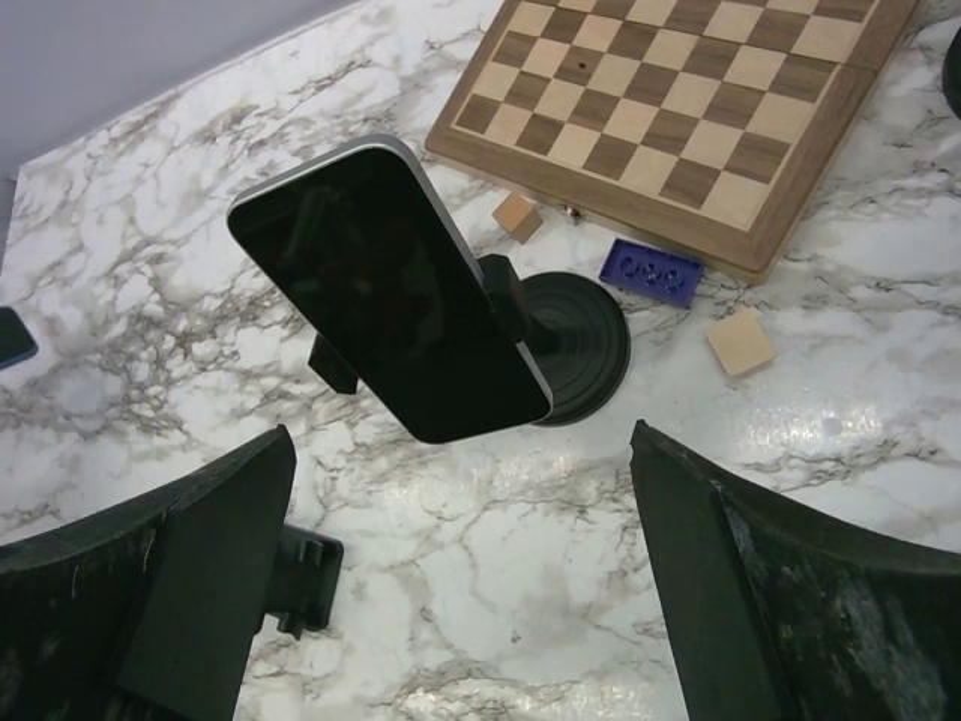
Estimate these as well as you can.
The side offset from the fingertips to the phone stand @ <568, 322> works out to 6.6 cm to the right.
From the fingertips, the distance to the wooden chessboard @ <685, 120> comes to 34.5 cm.
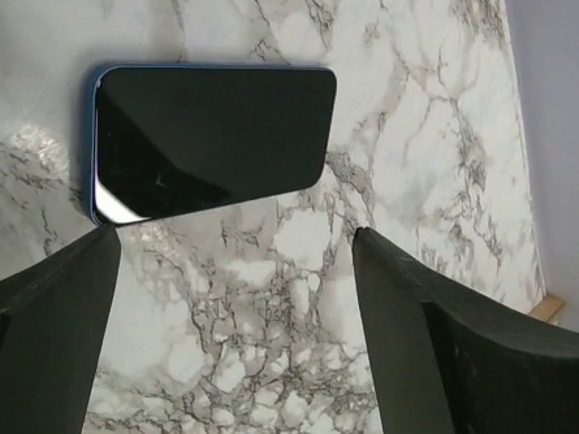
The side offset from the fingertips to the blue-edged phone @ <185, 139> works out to 2.6 cm to the left.
